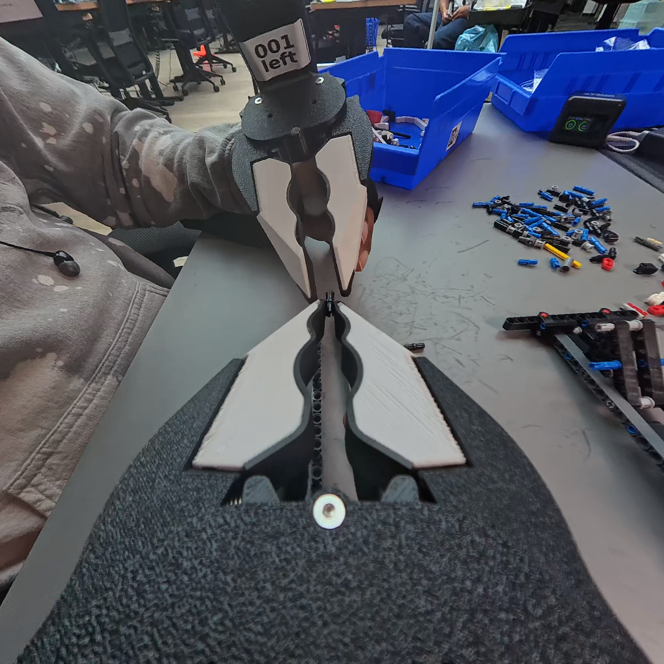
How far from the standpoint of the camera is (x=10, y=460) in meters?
0.167

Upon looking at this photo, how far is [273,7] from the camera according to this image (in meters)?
0.149

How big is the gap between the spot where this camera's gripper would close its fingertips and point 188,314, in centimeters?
16.6

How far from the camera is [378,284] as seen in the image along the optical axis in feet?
0.888

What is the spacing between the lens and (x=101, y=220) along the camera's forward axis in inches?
13.51

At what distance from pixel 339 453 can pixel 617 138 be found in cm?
63.6

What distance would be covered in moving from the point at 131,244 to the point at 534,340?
541 mm

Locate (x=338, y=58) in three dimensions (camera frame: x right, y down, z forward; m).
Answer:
(0.058, -2.458, 2.507)

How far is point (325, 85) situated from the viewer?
0.185m

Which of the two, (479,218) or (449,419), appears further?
(479,218)

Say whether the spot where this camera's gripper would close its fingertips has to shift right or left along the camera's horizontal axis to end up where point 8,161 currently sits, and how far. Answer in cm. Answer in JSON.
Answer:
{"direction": "left", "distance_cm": 29.7}

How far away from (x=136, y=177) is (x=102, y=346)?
208mm

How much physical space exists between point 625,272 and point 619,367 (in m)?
0.158

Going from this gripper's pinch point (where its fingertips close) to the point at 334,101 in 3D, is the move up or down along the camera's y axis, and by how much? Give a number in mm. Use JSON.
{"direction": "up", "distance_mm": 134}

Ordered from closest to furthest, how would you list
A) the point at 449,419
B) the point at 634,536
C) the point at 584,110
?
the point at 449,419 < the point at 634,536 < the point at 584,110

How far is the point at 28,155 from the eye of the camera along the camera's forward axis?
0.853 feet

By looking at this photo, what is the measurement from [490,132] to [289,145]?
513mm

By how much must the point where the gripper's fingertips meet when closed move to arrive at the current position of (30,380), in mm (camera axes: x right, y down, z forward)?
(-192, 45, 25)

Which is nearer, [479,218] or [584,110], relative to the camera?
[479,218]

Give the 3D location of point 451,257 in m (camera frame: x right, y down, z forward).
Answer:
(0.124, -0.077, 0.291)

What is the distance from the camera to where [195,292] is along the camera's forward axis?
273 mm

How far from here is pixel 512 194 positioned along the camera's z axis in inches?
14.40

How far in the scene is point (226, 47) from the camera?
4522 mm

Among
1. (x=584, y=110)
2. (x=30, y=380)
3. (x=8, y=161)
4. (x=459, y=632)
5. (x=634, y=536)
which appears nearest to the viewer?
(x=459, y=632)

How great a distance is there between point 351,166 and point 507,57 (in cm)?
69.0

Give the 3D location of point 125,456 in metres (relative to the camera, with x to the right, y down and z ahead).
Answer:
(-0.132, 0.080, 0.179)

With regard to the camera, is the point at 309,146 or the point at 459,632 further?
the point at 309,146
